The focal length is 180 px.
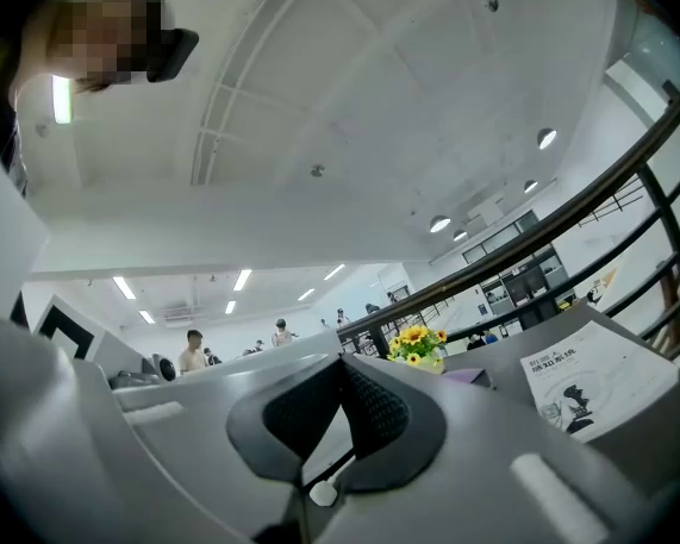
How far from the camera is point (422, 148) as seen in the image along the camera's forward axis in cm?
268.3

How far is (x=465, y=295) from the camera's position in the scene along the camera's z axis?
507.0cm

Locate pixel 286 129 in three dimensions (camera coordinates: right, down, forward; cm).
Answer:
(-73.6, -191.7, 198.8)

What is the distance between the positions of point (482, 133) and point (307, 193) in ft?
12.08

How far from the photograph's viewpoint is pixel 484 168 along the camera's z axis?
324.3 cm

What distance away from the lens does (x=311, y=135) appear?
2.17 m

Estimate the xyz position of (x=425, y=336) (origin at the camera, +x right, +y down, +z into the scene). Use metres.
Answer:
(0.244, 0.186, 0.470)

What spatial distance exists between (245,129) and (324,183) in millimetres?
1576

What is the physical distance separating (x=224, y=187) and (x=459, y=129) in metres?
4.07

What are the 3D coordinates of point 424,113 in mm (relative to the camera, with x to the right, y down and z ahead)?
(1312, -2484, 2089)

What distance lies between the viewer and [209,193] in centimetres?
208.6

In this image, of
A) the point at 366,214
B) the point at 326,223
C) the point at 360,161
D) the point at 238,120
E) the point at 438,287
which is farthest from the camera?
the point at 366,214

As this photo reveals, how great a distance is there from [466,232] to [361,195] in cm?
385.5

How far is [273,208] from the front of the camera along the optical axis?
2.68m

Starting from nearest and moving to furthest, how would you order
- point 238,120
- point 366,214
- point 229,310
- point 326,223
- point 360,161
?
point 238,120, point 360,161, point 326,223, point 366,214, point 229,310

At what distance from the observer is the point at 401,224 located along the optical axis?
15.361 feet

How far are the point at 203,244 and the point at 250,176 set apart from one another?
1.31 metres

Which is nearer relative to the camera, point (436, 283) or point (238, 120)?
point (436, 283)

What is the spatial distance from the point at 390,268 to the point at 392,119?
4.11 m

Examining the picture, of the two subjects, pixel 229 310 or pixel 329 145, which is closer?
pixel 329 145

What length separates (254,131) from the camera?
1.86m

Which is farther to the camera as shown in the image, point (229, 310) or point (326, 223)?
point (229, 310)

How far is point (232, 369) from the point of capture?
0.769ft
